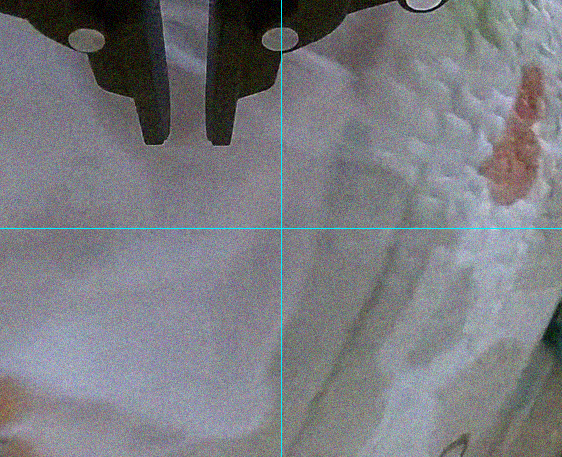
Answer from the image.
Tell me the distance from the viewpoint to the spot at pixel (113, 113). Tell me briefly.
About 5.5 inches from the camera.
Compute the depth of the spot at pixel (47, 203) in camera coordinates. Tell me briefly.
Approximately 5.5 inches.
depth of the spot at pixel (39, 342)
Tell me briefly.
About 6.1 inches.
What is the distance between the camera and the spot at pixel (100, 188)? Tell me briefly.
I'd say 5.8 inches.
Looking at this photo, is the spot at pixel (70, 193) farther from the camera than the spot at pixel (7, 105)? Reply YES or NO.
YES.
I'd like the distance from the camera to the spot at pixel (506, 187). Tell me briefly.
I'd say 11.2 inches.
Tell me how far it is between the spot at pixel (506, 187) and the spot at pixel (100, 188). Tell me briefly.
~10.0 inches
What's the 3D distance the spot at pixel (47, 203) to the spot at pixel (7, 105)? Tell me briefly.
Somewhere around 1.4 inches.
